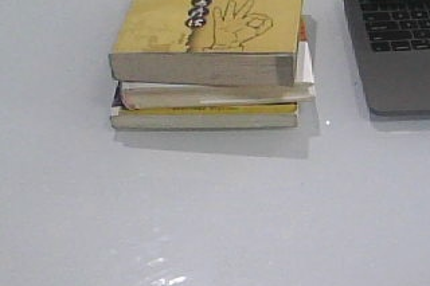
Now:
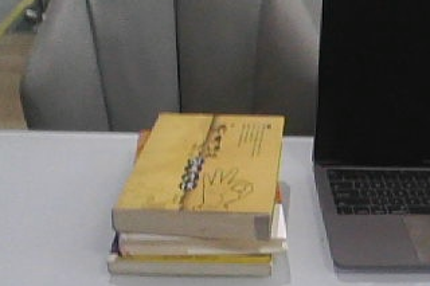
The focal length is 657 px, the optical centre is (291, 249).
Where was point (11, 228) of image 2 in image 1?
[3, 82]
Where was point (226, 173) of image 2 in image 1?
[240, 6]
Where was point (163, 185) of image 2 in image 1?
[167, 24]
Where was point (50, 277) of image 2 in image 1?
[50, 136]
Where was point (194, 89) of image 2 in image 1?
out of view
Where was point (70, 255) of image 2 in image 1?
[70, 110]
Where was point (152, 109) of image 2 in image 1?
out of view
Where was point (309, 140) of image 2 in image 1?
out of view
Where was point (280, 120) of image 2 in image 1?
out of view
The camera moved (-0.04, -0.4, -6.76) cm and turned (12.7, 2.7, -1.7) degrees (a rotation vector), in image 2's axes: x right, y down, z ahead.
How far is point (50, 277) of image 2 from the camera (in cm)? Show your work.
Match in image 1: (50, 136)
Lens distortion: small
Without the rotation = (50, 136) rotated by (-12.7, -2.7, 1.7) degrees = (19, 274)
Shift in x = 19 − 50 = -31 px
Pixels from centre = 19 − 291 = -272 px
Depth = (focal length × move right − pixels from centre × move ahead) ÷ shift = (657 × (-0.04) − (-272) × (-6.76)) ÷ (-31) = (-26.28 − 1838.72) ÷ (-31) = -1865 ÷ (-31) = 60.2 cm
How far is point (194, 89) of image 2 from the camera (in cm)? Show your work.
Match in image 1: out of view, so can't triangulate
Depth ≈ 112.5 cm
